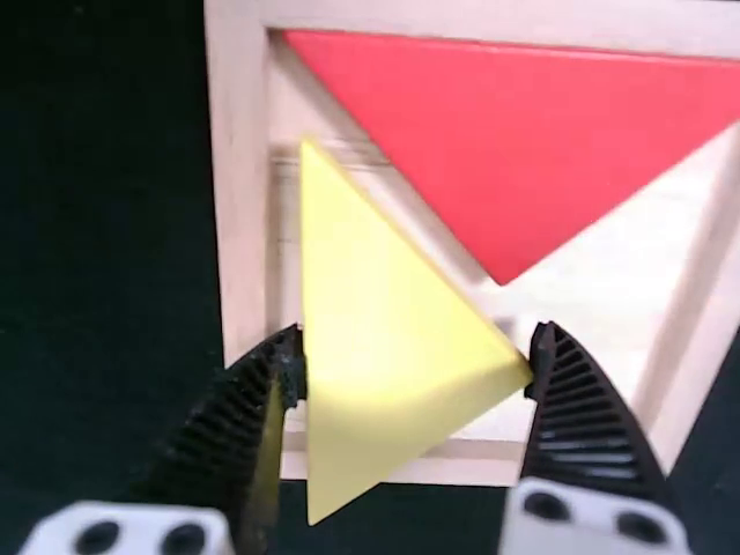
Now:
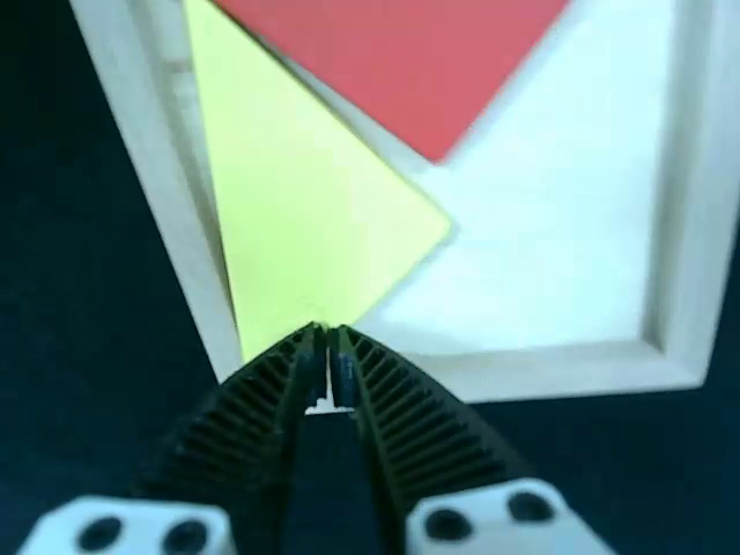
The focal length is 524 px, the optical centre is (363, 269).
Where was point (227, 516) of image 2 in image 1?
on the gripper
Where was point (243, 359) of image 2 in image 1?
hidden
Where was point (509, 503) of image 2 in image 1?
on the gripper
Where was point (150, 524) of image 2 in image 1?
on the gripper
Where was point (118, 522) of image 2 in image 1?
on the gripper
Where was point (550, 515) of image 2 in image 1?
on the gripper
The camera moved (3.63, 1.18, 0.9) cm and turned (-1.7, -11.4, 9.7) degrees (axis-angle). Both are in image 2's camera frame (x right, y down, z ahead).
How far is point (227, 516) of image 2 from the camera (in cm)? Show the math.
Match in image 1: it moves with the camera, so can't triangulate
Depth ≈ 7.6 cm
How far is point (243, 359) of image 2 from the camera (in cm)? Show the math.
Match in image 1: hidden, so can't triangulate
Depth ≈ 14.5 cm
